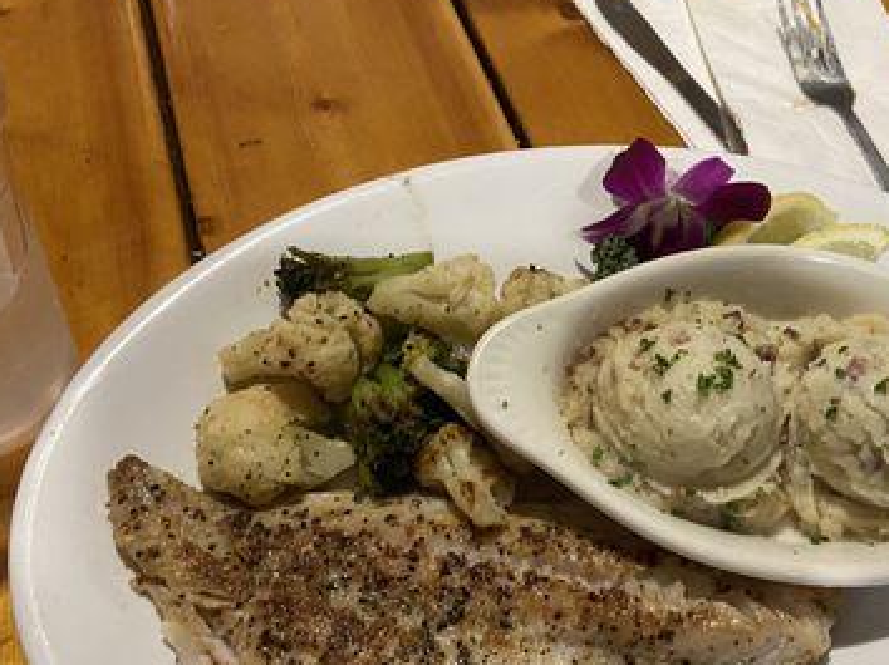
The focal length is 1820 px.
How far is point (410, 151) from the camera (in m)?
0.644
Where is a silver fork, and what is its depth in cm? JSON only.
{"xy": [827, 76], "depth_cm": 66.8}
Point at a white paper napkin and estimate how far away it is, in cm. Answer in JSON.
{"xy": [767, 89], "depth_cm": 66.6}
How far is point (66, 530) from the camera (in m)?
0.509
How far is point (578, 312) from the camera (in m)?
0.533
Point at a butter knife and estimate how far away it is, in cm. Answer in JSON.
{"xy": [664, 61], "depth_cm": 67.2}
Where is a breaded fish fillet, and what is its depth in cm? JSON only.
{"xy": [453, 623], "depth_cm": 51.2}
